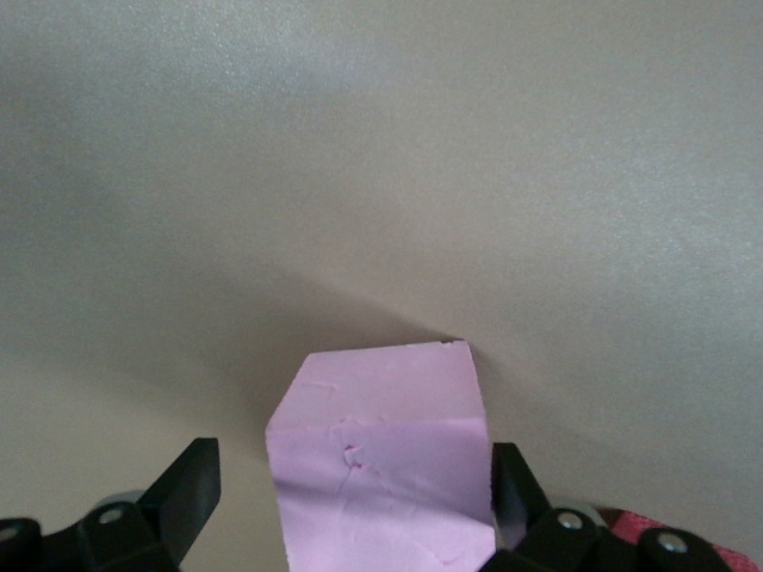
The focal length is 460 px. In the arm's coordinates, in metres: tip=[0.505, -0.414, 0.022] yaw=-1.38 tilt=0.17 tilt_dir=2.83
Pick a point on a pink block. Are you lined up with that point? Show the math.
Pink block: pixel (379, 459)
Where the gripper would land: (356, 465)
Offset right in the picture ≈ 0.012 m
Offset up in the picture ≈ 0.024 m
Picture right, in the arm's axes = (cos(yaw), sin(yaw)) = (cos(-1.38), sin(-1.38)) = (0.190, -0.982)
Picture up, in the arm's axes = (-sin(yaw), cos(yaw)) = (0.982, 0.190)
Move = offset right × picture right + offset up × picture up = 0.012 × (0.190, -0.982) + 0.024 × (0.982, 0.190) = (0.026, -0.007) m
Goal = tip + move = (0.505, -0.414) + (0.026, -0.007) = (0.531, -0.421) m
Distance to move = √(0.026² + (-0.007)²) = 0.027 m
Lined up (within 0.02 m)? 0.027 ≥ 0.02, so no
